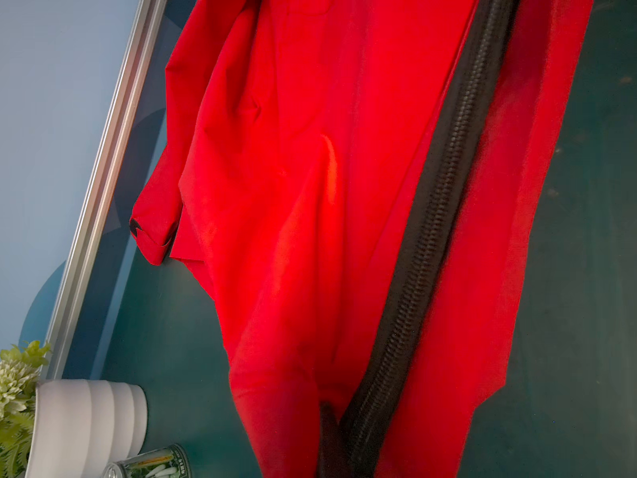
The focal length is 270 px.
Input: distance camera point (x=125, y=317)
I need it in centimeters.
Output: 44.4 centimeters
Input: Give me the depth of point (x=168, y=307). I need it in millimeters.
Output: 364 millimeters
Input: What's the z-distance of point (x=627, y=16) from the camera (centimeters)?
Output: 14.7 centimeters
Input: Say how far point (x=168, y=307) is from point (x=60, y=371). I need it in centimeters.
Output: 21.4 centimeters
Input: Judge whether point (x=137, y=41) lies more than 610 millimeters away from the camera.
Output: No
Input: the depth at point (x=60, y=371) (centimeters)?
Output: 38.5 centimeters
